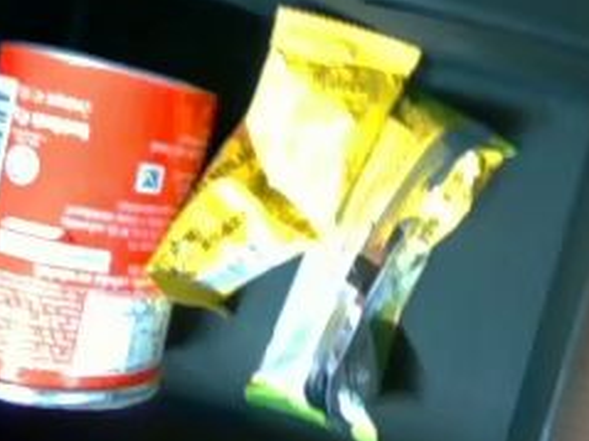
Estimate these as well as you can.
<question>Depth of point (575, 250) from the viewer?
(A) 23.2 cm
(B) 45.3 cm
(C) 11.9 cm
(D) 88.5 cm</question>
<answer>A</answer>
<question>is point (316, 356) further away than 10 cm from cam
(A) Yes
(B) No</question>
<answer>A</answer>
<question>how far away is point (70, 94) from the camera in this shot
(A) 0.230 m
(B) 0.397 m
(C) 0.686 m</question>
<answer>A</answer>
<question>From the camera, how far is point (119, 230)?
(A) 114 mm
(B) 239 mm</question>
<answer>B</answer>
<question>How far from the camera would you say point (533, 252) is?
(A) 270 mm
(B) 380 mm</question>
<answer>A</answer>
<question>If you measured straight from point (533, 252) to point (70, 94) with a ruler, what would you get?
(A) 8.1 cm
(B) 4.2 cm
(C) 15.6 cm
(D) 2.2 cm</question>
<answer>C</answer>
